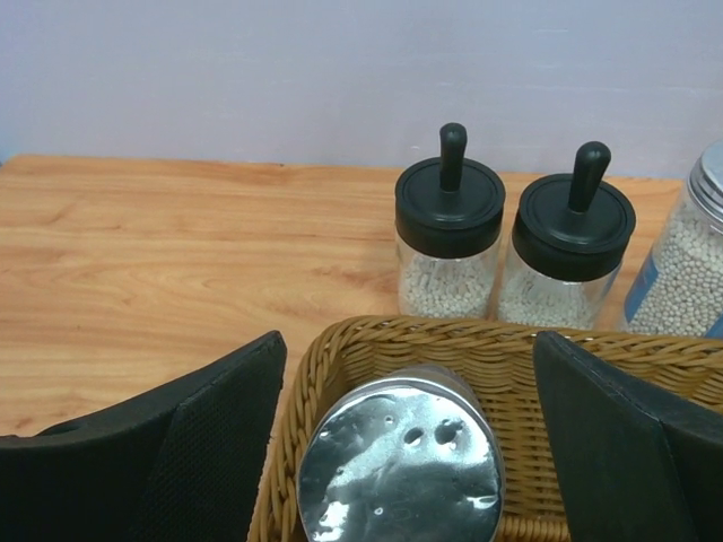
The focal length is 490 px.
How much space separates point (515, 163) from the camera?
431mm

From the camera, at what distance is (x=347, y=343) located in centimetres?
26.8

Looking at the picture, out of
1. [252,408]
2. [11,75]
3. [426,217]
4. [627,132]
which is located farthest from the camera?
[11,75]

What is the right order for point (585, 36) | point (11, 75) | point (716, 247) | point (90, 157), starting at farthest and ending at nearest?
point (90, 157)
point (11, 75)
point (585, 36)
point (716, 247)

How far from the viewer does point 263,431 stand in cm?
12.9

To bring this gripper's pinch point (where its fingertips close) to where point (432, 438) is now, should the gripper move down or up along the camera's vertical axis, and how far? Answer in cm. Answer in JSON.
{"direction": "down", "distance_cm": 2.5}

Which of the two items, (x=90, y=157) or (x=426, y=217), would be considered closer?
(x=426, y=217)

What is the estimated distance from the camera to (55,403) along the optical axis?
1.091 ft

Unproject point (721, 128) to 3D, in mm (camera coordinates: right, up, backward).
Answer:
(297, 118, -372)

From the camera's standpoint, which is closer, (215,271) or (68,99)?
(215,271)

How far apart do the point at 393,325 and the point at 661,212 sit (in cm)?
27.6

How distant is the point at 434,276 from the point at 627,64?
23.5 centimetres

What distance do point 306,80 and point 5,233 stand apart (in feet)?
0.949

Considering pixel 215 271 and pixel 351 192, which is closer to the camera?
pixel 215 271

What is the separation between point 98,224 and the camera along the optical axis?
17.43 inches

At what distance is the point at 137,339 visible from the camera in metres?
0.359

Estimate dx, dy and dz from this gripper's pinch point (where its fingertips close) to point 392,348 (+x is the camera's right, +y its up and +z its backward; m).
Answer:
(0.003, -0.024, -0.126)

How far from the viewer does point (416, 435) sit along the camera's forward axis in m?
0.131

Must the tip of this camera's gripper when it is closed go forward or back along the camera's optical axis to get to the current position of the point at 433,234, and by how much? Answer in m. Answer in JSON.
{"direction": "forward", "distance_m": 0.108}

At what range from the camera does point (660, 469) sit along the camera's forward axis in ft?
0.234

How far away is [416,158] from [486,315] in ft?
0.592

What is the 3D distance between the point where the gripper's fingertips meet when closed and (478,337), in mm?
125

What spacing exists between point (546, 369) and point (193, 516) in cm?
9.2

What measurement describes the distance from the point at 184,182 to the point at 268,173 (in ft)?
0.253

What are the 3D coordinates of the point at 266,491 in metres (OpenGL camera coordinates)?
(-0.042, -0.098, -0.219)

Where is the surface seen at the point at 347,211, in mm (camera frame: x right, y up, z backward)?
(-11, 51, -424)

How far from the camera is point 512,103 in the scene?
38.9 cm
